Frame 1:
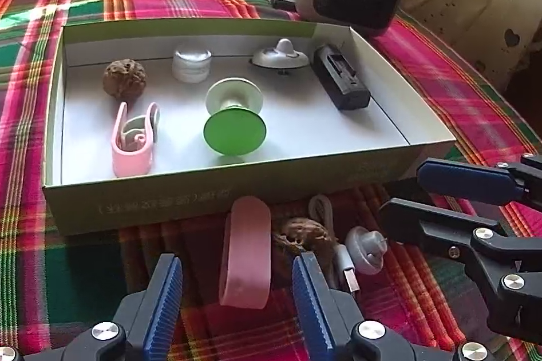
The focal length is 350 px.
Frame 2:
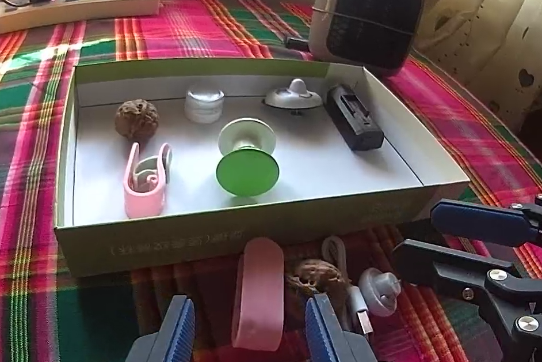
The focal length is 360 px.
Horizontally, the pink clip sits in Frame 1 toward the left.
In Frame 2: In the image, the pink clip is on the left.
